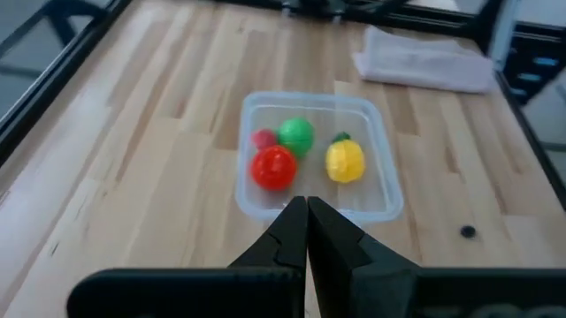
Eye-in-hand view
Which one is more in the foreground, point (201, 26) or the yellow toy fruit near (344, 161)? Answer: the yellow toy fruit near (344, 161)
